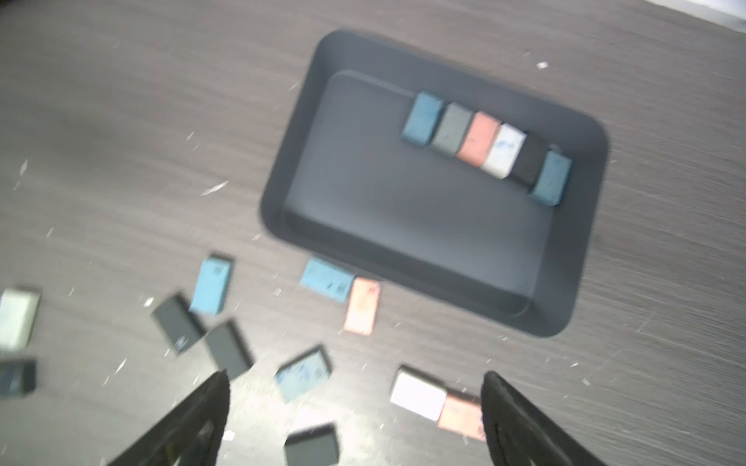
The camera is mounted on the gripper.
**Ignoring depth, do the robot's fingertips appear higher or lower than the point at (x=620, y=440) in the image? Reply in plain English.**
The robot's fingertips are higher in the image.

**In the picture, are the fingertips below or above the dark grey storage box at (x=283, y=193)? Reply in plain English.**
In the picture, the fingertips are below the dark grey storage box at (x=283, y=193).

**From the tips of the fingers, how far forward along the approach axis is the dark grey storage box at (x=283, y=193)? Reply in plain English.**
Along the gripper's pointing direction, the dark grey storage box at (x=283, y=193) lies ahead of the fingertips by 0.176 metres.

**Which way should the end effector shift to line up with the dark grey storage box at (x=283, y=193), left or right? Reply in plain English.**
In the photo, the dark grey storage box at (x=283, y=193) is found to the left of the gripper.

